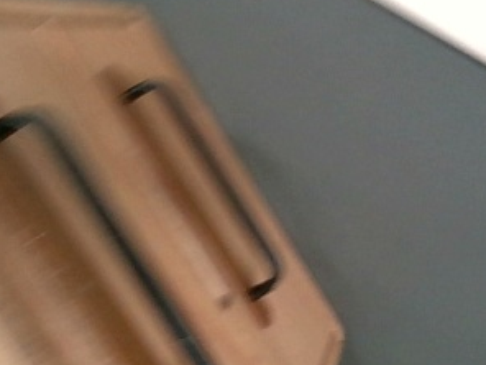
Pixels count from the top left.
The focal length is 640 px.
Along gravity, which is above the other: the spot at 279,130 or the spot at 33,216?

The spot at 33,216.

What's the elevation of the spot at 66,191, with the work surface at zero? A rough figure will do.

Approximately 0.26 m.

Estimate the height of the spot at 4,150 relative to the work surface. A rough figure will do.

Approximately 0.28 m.

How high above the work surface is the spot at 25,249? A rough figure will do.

Approximately 0.30 m.

